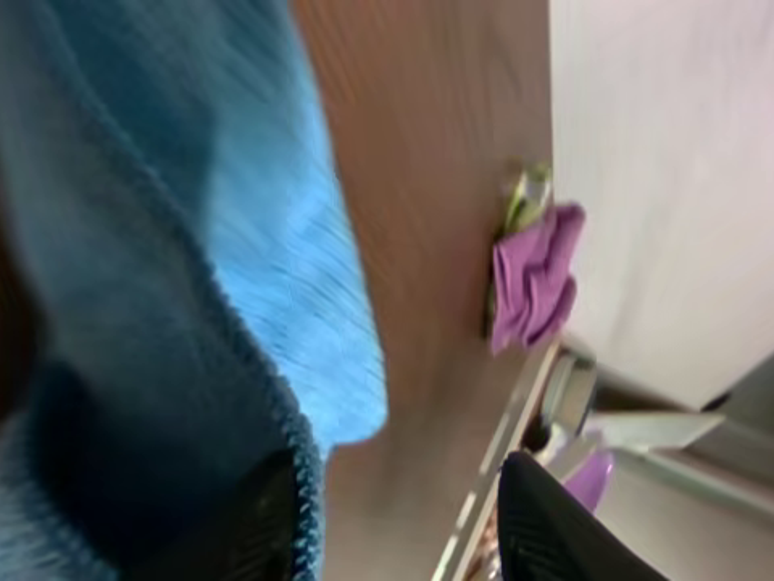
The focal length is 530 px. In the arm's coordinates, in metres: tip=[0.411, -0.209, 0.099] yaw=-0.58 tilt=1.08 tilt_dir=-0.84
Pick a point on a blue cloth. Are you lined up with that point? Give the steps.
Blue cloth: at (137, 107)
Where the gripper would land if lowered straight down: (61, 307)
Gap right in the image: about 0.039 m
Gap up in the image: about 0.037 m
Image right, in the arm's axes = (cos(yaw), sin(yaw)) = (cos(-0.58), sin(-0.58)) = (0.836, -0.548)
Image up, in the arm's axes = (-sin(yaw), cos(yaw)) = (0.548, 0.836)
Move = gap right * image right + gap up * image up = 0.039 * (0.836, -0.548) + 0.037 * (0.548, 0.836) = (0.053, 0.010) m
Goal = tip + move = (0.411, -0.209) + (0.053, 0.010) = (0.464, -0.199) m
Length of the move = sqrt(0.053^2 + 0.010^2) = 0.054 m
Lined up (within 0.02 m)? 0.054 >= 0.02, so no
